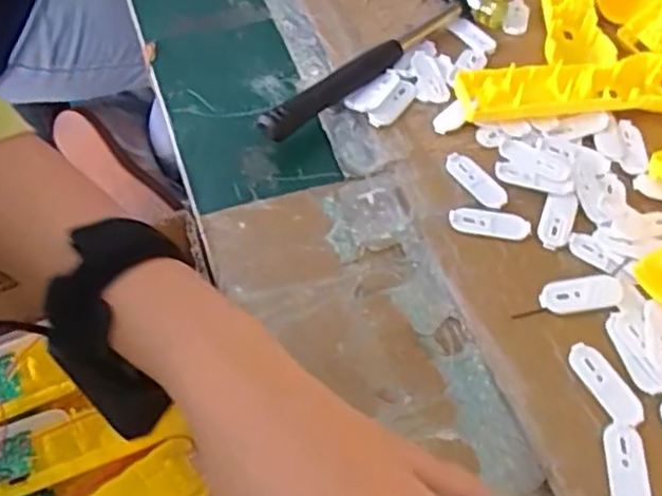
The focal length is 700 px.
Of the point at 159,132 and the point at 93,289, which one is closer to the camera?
the point at 93,289

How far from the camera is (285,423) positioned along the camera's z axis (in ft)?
0.909

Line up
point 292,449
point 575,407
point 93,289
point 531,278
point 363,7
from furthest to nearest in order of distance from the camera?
point 363,7 > point 531,278 > point 575,407 > point 93,289 > point 292,449

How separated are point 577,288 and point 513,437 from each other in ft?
0.332

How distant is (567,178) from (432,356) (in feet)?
0.526

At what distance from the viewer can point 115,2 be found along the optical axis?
0.856 m

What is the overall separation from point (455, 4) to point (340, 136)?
0.570ft

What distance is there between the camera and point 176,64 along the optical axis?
543 millimetres

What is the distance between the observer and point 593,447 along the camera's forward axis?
370 mm

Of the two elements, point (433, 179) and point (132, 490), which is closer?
point (132, 490)

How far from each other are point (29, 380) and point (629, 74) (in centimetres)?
47.0

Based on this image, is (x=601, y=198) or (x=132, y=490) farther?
(x=601, y=198)

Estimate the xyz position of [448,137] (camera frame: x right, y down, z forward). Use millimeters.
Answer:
(84, -79, 502)

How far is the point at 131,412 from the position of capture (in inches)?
13.34

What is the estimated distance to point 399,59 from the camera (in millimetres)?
539

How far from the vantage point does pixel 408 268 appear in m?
0.446

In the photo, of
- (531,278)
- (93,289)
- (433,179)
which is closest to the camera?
(93,289)

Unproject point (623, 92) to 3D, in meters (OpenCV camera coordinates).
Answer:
(0.214, -0.114, 0.516)

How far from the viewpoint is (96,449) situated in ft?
1.366

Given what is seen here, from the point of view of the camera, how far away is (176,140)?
1.653ft

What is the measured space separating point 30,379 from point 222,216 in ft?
0.520

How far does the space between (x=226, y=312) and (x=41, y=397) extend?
20.2 cm

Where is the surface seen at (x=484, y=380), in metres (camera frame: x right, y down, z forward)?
(0.087, 0.075, 0.399)
